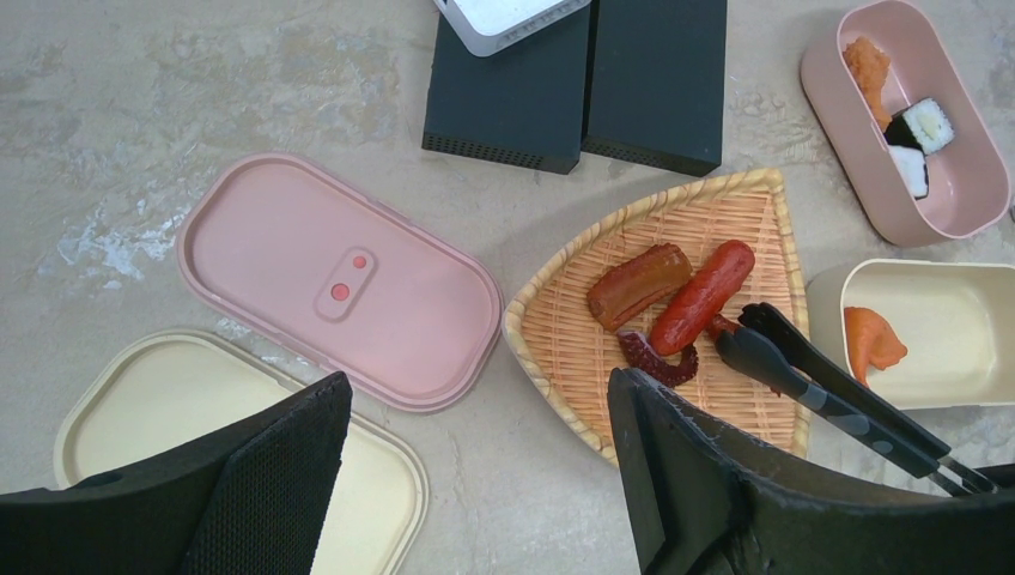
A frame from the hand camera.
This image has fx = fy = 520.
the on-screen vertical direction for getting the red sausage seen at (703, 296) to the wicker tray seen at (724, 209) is up
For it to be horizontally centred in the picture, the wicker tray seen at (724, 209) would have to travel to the left.
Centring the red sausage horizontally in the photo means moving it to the left.
